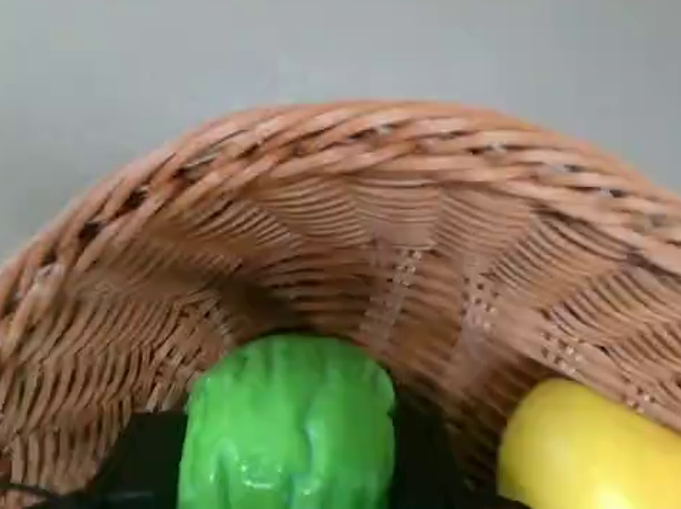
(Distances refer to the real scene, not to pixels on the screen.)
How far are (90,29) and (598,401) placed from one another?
0.203m

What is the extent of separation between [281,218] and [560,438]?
0.322 feet

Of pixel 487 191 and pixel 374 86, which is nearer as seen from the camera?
pixel 487 191

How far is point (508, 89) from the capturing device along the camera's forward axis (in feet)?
0.637

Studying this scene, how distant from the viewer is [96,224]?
0.425ft

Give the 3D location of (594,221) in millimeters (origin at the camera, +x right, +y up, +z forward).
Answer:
(60, 8, 130)

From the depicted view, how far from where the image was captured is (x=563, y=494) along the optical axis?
0.486ft

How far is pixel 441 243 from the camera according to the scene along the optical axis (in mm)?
173

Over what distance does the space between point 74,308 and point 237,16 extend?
11.2cm

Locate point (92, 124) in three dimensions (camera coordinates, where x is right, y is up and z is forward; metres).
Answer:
(-0.088, 0.046, 0.193)

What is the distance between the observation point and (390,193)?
144 mm

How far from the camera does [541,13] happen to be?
0.630 feet

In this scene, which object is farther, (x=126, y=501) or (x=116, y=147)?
(x=116, y=147)

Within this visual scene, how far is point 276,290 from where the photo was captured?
0.618 ft

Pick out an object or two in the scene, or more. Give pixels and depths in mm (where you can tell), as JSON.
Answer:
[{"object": "green apple", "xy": [281, 414]}, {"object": "wicker basket", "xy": [366, 184], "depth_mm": 140}, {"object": "yellow fruit", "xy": [624, 484], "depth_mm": 145}]

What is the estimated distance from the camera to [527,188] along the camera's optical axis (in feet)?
0.423

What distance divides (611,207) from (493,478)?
10.9 centimetres

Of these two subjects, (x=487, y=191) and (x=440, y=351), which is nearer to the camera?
(x=487, y=191)
